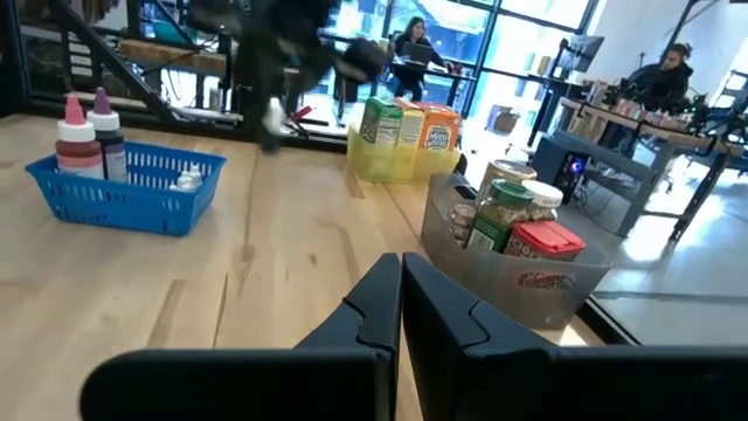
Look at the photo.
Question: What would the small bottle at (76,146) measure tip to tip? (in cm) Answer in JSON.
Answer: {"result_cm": 7}

